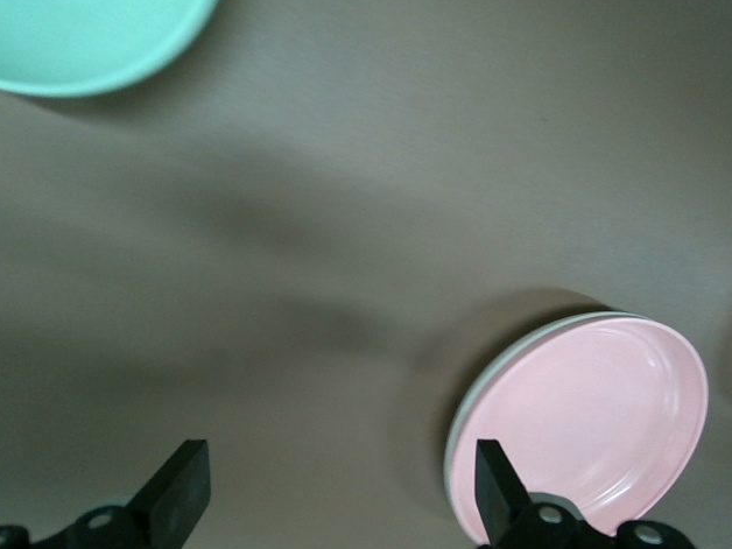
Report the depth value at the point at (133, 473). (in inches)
10.9 inches
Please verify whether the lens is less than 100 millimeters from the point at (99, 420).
no
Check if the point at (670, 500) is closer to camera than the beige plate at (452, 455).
no
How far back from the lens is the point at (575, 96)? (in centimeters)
26.5 centimeters
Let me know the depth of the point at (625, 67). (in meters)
0.266 meters
